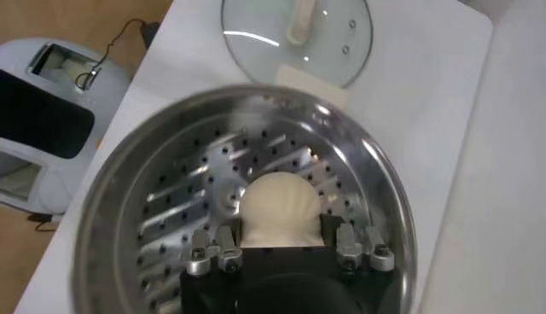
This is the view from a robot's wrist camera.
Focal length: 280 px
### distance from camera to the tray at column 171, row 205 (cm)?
around 30.0 cm

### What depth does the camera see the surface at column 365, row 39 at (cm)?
around 51.9 cm

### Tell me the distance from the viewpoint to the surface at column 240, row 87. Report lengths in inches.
around 10.5 in

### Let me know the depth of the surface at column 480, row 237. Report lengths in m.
around 0.460 m

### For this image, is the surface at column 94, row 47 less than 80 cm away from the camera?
no

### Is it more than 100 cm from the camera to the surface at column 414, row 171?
no

